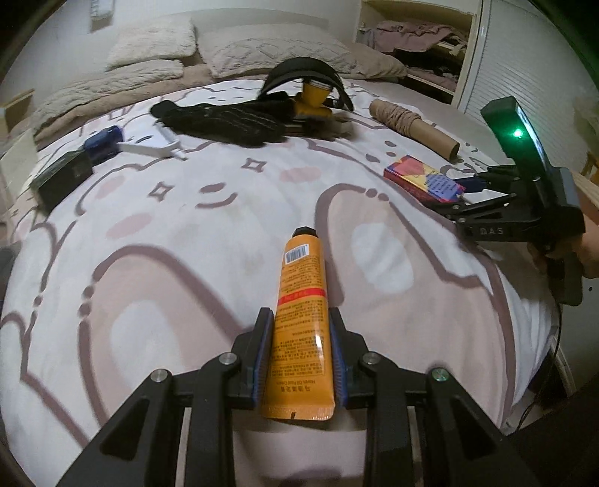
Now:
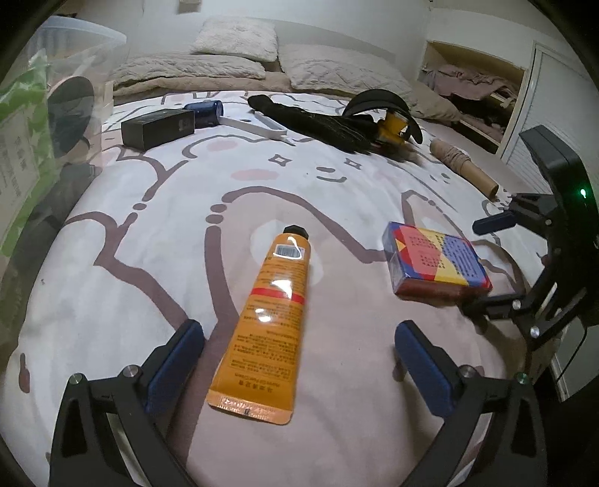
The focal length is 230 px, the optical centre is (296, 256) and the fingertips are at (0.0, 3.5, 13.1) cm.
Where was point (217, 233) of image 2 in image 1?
[86, 330]
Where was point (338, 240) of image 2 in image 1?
[208, 316]
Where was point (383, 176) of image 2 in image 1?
[295, 172]
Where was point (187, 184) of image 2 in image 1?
[70, 261]
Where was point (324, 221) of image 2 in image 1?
[191, 285]
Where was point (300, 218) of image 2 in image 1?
[159, 290]
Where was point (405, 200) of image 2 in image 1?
[325, 207]
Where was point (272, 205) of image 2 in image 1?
[134, 275]
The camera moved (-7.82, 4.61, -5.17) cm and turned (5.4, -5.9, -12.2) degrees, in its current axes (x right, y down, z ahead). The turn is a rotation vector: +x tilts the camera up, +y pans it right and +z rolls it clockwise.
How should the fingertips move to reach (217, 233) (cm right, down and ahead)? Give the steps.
Same point in image 1: (86, 330)
Lens distortion: too large to triangulate
Depth by eye ~ 15.7 cm
Right of the camera ~ -5.7 cm
Down from the camera ~ -1.6 cm
From the fingertips = (right, down, depth) - fingertips = (-5.7, -1.6, 15.7) - (0.0, 3.5, 13.1) = (-5.7, -5.1, 2.6) cm
If I closed now, would that point be between the fingertips? no
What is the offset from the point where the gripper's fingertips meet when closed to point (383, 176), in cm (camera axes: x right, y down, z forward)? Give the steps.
Same point in image 1: (295, 172)
Lens distortion: too large to triangulate
Depth by eye ~ 27.6 cm
Right of the camera ~ 11.5 cm
Down from the camera ~ -10.6 cm
From the fingertips = (right, down, depth) - fingertips = (11.5, -10.6, 27.6) - (0.0, 3.5, 13.1) = (11.5, -14.1, 14.5) cm
If I closed now, would that point be between the fingertips? no
